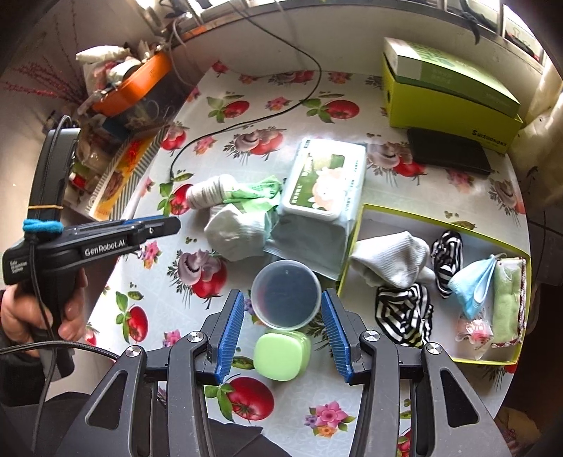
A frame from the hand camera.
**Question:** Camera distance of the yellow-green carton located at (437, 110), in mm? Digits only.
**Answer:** 238

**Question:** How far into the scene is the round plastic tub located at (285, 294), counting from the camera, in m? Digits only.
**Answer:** 0.208

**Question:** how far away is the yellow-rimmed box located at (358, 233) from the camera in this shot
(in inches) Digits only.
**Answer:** 9.4

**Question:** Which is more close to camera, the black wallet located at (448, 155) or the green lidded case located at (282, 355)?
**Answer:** green lidded case

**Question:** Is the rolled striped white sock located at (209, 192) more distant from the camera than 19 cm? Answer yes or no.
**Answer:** Yes

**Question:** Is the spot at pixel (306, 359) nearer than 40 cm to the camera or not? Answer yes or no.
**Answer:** Yes

